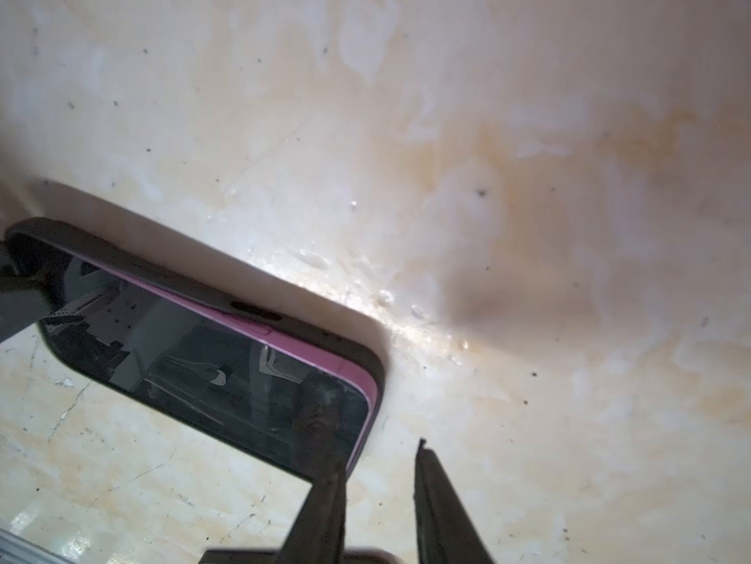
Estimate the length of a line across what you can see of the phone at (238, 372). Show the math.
Actual size ~ 13.7 cm
Edge pixels: (52, 296), (369, 427)
Size in the image = sqrt((369 - 52)**2 + (427 - 296)**2) = 343 px
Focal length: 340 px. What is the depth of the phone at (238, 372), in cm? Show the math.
Depth = focal length * actual size / size in the image = 340 * 13.7 / 343 = 13.6 cm
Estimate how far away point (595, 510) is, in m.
0.136
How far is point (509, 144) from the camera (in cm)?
8.8
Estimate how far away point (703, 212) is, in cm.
8.5
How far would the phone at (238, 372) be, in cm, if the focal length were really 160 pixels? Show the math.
Depth = focal length * actual size / size in the image = 160 * 13.7 / 343 = 6.4 cm
